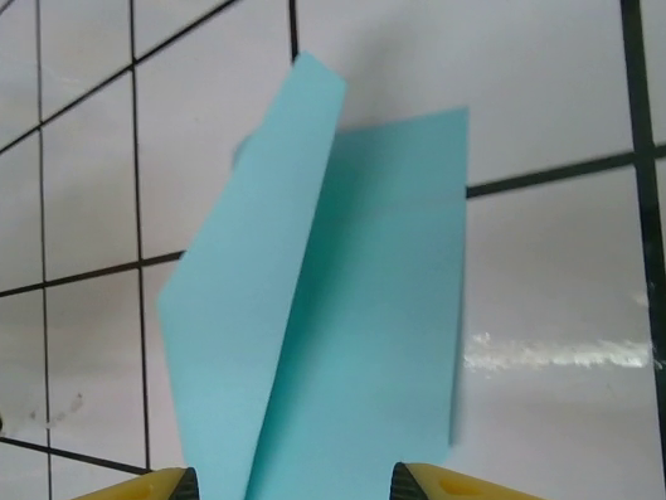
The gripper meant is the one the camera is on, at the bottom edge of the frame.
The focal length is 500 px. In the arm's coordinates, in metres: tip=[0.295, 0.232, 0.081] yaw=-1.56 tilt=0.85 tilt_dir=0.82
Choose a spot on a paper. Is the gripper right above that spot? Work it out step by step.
Paper: pixel (311, 301)
Spot straight below the gripper: (444, 435)
Error right in the image ≈ -0.047 m
Error up in the image ≈ 0.044 m
Image right, in the arm's axes = (cos(yaw), sin(yaw)) = (cos(-1.56), sin(-1.56)) = (0.011, -1.000)
Image up, in the arm's axes = (-sin(yaw), cos(yaw)) = (1.000, 0.011)
Move = error right × image right + error up × image up = -0.047 × (0.011, -1.000) + 0.044 × (1.000, 0.011) = (0.043, 0.047) m
Target = tip + move = (0.295, 0.232) + (0.043, 0.047) = (0.338, 0.279) m
Distance to move = √(0.043² + 0.047²) = 0.064 m
Lined up (within 0.02 m)? 0.064 ≥ 0.02, so no
